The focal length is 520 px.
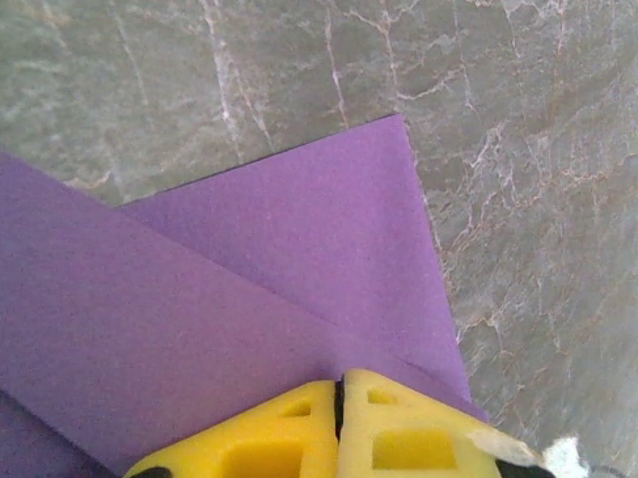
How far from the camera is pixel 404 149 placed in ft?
0.322

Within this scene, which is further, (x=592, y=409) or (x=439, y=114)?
(x=592, y=409)

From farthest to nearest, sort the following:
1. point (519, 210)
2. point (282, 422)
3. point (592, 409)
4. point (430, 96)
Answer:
1. point (592, 409)
2. point (519, 210)
3. point (430, 96)
4. point (282, 422)

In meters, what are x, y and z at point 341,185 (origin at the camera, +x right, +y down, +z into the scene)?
(0.004, -0.009, 0.088)

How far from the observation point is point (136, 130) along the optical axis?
6.4 cm

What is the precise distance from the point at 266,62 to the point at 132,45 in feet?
0.065

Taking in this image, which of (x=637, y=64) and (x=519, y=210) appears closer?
(x=519, y=210)

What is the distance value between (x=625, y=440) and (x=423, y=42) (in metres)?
0.241

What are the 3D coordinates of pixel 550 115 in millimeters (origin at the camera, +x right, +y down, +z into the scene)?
(64, -34, 138)

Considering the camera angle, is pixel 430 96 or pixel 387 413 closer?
pixel 387 413

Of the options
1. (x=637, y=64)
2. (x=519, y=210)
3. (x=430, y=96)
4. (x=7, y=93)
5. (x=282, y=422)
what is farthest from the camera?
(x=637, y=64)

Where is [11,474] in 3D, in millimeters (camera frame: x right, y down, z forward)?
(-36, 28, 63)

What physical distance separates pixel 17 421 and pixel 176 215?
30mm

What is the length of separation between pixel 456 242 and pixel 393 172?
0.098ft

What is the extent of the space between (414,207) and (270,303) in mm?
38

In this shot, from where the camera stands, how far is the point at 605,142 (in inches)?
6.66

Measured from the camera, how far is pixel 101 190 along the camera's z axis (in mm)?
63

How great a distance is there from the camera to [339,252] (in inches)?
3.55

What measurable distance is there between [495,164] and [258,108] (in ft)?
0.231

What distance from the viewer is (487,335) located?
0.442 feet

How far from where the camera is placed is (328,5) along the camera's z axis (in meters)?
0.080

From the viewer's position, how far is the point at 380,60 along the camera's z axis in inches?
3.56

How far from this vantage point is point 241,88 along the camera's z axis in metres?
0.073
